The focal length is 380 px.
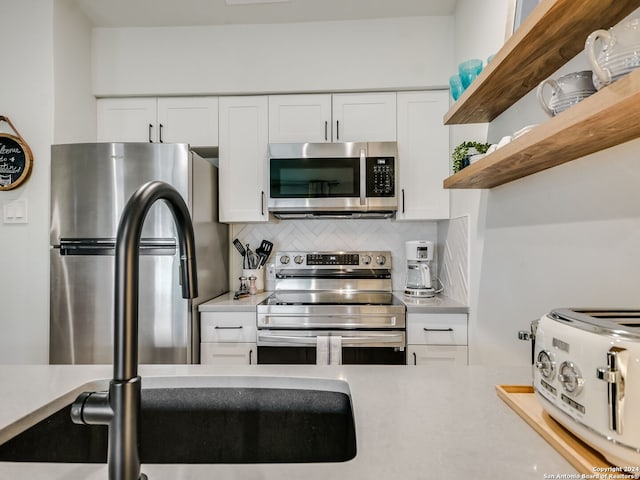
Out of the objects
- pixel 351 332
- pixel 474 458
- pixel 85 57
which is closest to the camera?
pixel 474 458

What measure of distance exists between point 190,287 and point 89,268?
192 cm

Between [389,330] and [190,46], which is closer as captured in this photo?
[389,330]

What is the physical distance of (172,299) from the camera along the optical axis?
2.11 meters

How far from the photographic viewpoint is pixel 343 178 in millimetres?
2410

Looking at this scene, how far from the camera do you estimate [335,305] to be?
2225mm

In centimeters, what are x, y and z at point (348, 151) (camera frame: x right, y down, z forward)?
(18, -57, 241)

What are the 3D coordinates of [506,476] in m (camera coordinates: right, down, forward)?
(0.28, 0.35, 0.55)

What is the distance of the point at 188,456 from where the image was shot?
97 centimetres

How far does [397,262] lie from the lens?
9.18 ft

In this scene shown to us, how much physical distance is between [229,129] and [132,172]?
0.72m

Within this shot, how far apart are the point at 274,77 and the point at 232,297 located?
4.94ft

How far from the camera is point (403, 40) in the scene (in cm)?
248

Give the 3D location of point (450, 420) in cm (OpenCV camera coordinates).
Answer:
(25, 35, 73)

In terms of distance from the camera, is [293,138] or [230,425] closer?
[230,425]

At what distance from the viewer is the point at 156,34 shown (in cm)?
257

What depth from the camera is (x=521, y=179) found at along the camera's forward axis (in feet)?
4.59

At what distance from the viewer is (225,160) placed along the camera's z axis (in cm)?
256

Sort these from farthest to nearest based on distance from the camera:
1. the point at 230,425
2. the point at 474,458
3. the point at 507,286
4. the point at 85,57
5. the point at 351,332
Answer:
the point at 85,57
the point at 351,332
the point at 507,286
the point at 230,425
the point at 474,458

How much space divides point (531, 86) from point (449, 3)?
55.7 inches

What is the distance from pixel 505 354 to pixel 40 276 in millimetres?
2525

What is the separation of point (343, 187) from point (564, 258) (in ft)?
4.77
